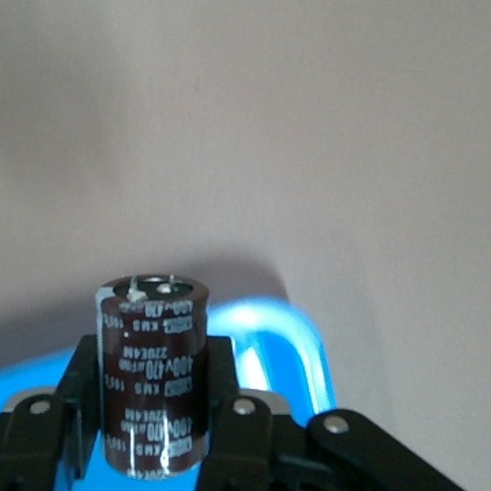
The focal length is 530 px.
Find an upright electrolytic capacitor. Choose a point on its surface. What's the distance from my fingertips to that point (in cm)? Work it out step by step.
Where the fingertips would meet: pixel (154, 384), depth ≈ 16.4 cm
Upright electrolytic capacitor: pixel (151, 377), depth ≈ 12.5 cm
Ahead = object depth − fingertip depth = 12.5 − 16.4 = -3.9 cm
Right of the fingertips ≈ 0.2 cm
Down from the fingertips ≈ -1.6 cm
Straight-line distance = √(ahead² + right² + down²) = √((-3.9)² + 0.2² + (-1.6)²) = 4.2 cm
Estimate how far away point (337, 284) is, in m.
0.284
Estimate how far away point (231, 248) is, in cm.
27.0
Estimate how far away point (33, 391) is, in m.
0.132
